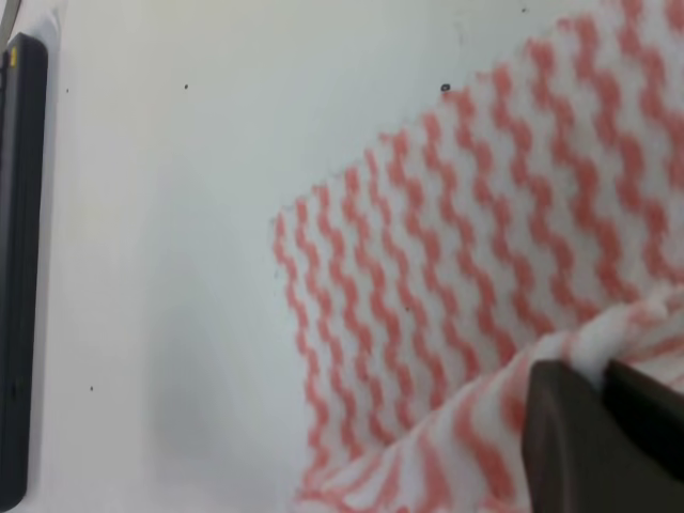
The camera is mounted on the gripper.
the spot at [654, 230] observed depth - 19 cm.
the spot at [17, 325] distance from viewpoint - 45 cm.
range to the spot at [420, 214] - 24 cm.
the spot at [227, 281] z distance from camera - 32 cm.
